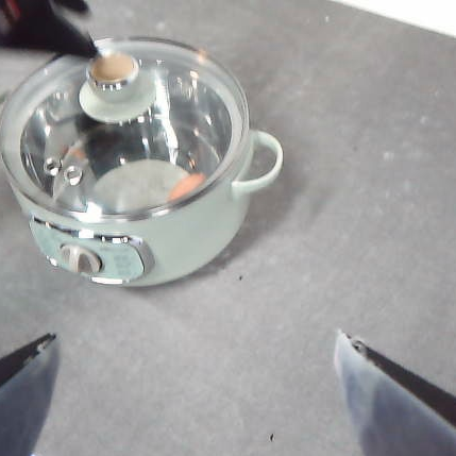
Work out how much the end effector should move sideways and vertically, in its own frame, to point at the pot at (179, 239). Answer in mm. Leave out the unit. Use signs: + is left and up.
[25, -75]

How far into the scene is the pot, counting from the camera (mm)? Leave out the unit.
439

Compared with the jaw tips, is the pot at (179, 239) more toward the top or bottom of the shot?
top

